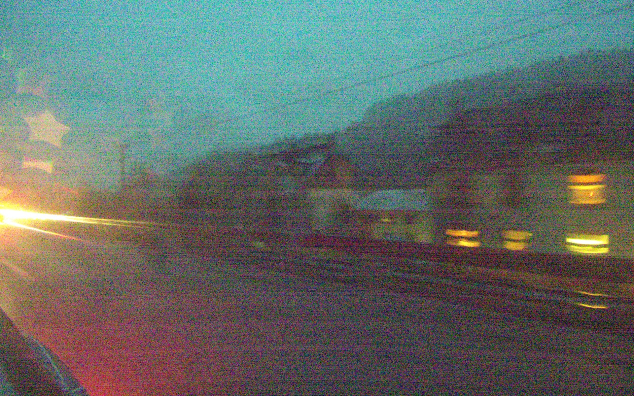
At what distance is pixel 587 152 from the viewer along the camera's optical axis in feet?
57.9

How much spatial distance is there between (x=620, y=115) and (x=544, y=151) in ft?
13.4

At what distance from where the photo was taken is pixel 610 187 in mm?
17055

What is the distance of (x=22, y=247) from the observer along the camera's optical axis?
39.7ft

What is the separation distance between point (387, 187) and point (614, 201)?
37.4 ft

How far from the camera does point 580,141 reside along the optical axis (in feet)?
58.7

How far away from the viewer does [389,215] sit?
19.0 m

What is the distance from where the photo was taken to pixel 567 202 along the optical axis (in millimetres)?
18293

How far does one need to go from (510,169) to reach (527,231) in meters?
3.74

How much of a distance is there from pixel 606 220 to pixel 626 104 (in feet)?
21.7

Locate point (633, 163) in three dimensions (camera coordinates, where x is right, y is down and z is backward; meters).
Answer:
(16.06, -1.63, -16.45)

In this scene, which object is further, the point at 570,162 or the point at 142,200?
the point at 142,200

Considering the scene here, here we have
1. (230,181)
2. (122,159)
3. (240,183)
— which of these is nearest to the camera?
(122,159)

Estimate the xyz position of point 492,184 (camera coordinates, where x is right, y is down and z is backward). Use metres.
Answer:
(11.39, -0.75, -20.84)

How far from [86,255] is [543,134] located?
23.3 meters

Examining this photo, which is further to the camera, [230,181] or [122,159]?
[230,181]

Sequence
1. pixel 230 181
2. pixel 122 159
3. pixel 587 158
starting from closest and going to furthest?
pixel 587 158
pixel 122 159
pixel 230 181

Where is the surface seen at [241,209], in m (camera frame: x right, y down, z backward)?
(-8.55, 1.48, -40.19)

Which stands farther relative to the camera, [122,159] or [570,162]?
[122,159]

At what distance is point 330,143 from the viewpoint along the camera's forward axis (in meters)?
35.8

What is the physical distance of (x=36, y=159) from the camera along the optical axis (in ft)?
12.3

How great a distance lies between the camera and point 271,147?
27056 millimetres

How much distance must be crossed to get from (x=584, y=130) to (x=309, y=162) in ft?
74.1
